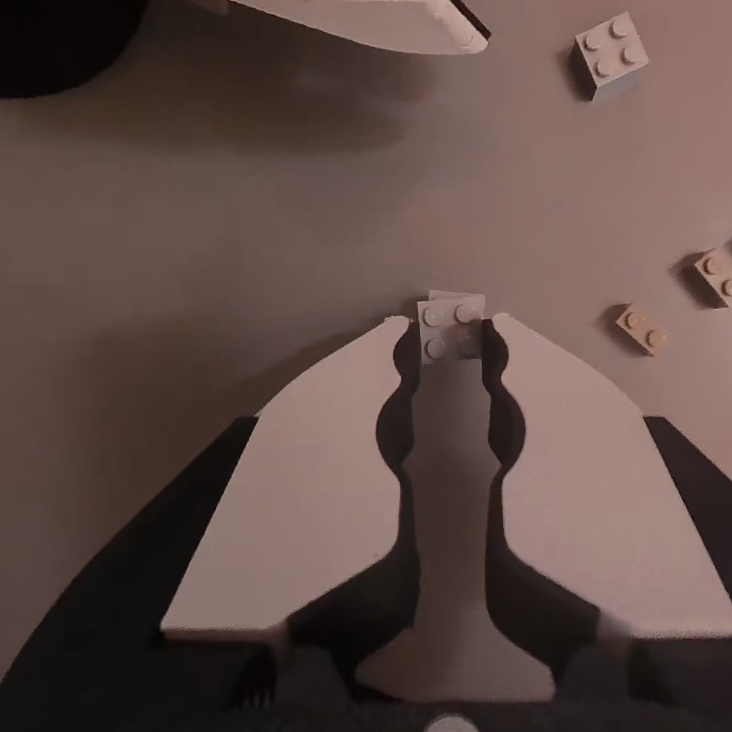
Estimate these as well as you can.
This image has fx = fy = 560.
**Question:** Compute the depth of point x=702, y=137 in camera coordinates.
**Answer:** Approximately 15.2 cm.

**Question:** Please tell me the depth of point x=476, y=134 as seen from the camera.
**Answer:** Approximately 16.9 cm.

**Question:** Need depth of point x=61, y=437 from the camera.
**Answer:** Approximately 21.1 cm.

**Question:** Can you tell how far point x=580, y=224 is from the camera?
**Answer:** Approximately 16.3 cm.

**Question:** Along the viewing direction, how far away is point x=607, y=383?
**Answer:** Approximately 9.7 cm.

**Question:** How far off is point x=518, y=605 from point x=61, y=437?
**Answer:** Approximately 18.6 cm.

**Question:** Which of point x=518, y=605 or point x=447, y=364 is the shorter distance from the camera?
**Answer:** Point x=518, y=605.

